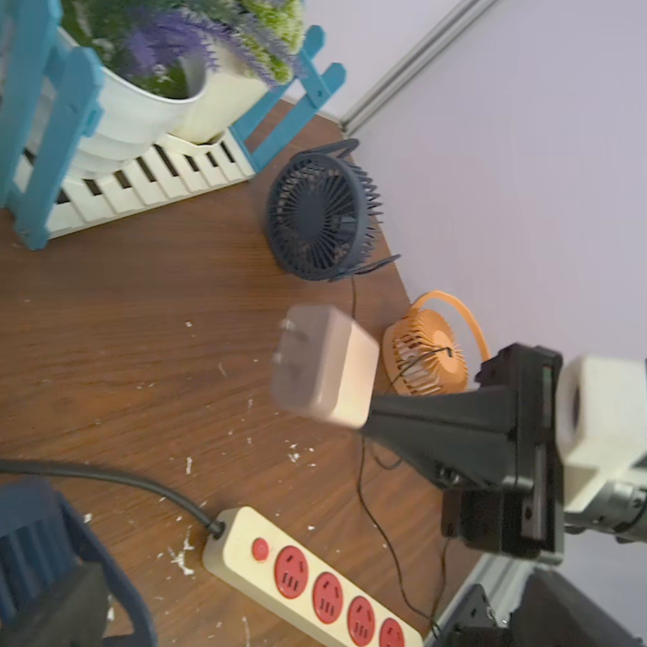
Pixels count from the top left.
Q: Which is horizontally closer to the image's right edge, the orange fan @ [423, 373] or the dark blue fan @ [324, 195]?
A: The orange fan
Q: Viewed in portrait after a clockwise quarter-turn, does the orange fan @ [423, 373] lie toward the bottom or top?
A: Bottom
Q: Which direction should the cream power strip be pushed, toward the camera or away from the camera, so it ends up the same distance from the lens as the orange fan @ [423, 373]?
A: Away from the camera
